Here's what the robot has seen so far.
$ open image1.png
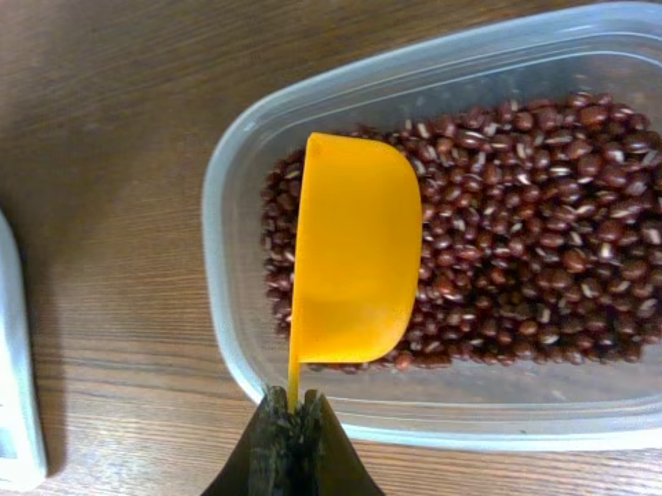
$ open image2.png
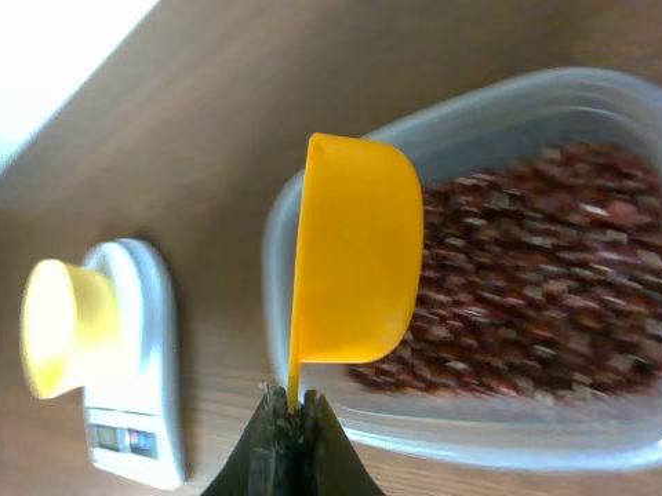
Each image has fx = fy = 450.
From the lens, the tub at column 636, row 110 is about 5.7in away.
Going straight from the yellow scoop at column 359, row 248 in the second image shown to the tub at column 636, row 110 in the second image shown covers 4.1in.
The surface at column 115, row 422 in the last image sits 16.2in from the camera.
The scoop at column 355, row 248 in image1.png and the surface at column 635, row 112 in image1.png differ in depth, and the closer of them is the scoop at column 355, row 248 in image1.png.
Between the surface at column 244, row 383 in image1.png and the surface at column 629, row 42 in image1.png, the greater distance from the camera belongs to the surface at column 244, row 383 in image1.png.
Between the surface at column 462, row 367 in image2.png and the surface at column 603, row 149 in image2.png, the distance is 3.8in.
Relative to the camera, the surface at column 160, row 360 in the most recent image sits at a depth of 14.4in.
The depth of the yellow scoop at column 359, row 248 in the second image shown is 4.3in.
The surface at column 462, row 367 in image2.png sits 7.4in from the camera.
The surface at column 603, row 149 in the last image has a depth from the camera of 6.1in.
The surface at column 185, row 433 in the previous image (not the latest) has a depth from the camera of 10.0in.
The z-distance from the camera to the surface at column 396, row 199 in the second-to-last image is 4.5in.
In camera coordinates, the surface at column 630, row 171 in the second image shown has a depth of 5.9in.
